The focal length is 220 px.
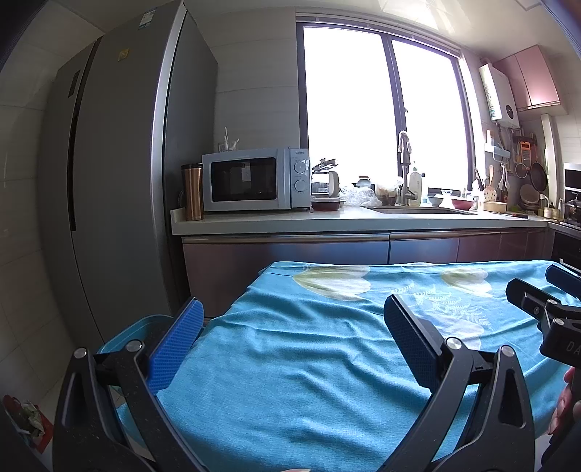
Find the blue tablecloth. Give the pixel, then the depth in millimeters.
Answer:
(309,363), 214 millimeters

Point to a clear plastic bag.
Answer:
(358,196)

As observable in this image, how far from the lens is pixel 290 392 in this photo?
0.17 meters

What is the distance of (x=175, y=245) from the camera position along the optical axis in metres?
0.70

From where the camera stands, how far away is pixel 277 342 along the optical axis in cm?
25.1

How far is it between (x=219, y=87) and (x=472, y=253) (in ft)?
5.19

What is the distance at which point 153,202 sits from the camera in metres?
0.59

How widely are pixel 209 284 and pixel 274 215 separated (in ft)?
1.11

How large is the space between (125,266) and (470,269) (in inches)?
40.09

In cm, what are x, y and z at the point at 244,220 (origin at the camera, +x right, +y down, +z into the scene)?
(-15.4, -4.3, 69.0)

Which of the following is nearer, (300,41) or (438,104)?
(300,41)

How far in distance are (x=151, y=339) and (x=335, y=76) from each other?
160.2 centimetres

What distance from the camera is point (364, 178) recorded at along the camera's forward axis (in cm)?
122.6

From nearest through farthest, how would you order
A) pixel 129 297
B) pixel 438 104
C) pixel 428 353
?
pixel 428 353
pixel 129 297
pixel 438 104

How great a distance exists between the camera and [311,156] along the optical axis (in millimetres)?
1303

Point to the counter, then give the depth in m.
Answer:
(291,222), 0.691 m

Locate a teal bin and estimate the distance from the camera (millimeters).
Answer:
(142, 327), 336 millimeters

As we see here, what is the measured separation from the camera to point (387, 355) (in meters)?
0.21

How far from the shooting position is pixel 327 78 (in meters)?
1.20

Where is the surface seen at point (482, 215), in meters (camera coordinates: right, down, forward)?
(0.970, -0.096, 0.837)

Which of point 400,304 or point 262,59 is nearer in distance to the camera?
point 400,304
